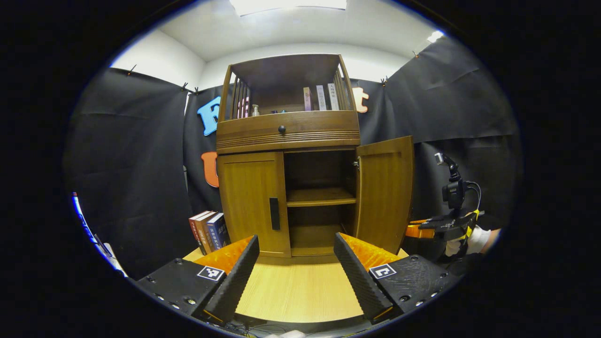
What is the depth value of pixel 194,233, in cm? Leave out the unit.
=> 52.7
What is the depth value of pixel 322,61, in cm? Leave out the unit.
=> 53.8
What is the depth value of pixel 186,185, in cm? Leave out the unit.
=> 89.2
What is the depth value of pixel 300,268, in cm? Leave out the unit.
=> 51.4
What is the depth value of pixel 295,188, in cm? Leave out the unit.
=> 79.4
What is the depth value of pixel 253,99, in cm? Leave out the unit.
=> 83.4
